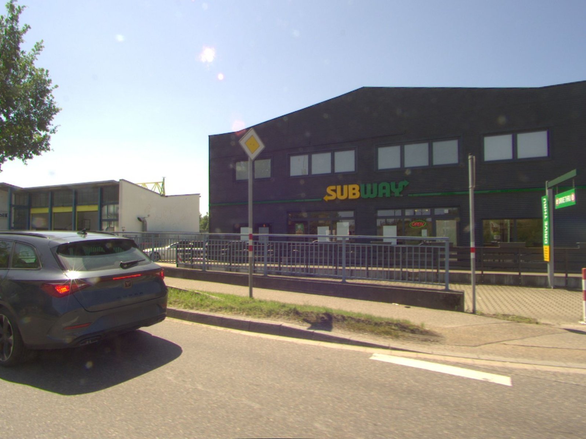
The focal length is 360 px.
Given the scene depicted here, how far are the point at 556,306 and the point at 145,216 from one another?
96.9 ft

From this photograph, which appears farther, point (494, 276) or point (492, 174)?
point (492, 174)

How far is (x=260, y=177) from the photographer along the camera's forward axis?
1968 cm

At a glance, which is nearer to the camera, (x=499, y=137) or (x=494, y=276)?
(x=494, y=276)

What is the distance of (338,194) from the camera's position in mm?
17683

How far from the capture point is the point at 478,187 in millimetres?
15654

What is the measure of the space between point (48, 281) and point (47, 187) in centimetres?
3408

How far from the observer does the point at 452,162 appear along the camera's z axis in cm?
1617

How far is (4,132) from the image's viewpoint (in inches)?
488

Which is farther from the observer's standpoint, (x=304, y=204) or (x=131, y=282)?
(x=304, y=204)

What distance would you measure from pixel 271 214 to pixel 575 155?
13.0 m

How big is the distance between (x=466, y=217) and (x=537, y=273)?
158 inches

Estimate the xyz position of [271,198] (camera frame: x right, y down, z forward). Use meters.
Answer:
(-1.15, -1.06, 19.14)

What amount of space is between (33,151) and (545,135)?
19629mm

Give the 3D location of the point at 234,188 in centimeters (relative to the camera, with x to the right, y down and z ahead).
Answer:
(-331, -167, 2010)

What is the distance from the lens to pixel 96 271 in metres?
3.79

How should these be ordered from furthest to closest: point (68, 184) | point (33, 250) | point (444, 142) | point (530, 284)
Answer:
1. point (68, 184)
2. point (444, 142)
3. point (530, 284)
4. point (33, 250)

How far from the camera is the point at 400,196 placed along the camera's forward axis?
16.7 metres

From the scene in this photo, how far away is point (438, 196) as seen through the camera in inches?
637

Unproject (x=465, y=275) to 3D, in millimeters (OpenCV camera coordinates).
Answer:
(6033, 1894, 12971)

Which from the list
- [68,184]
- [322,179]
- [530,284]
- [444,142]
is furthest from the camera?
[68,184]

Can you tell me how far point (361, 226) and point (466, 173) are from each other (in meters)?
4.95

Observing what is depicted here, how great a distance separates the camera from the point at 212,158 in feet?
67.9
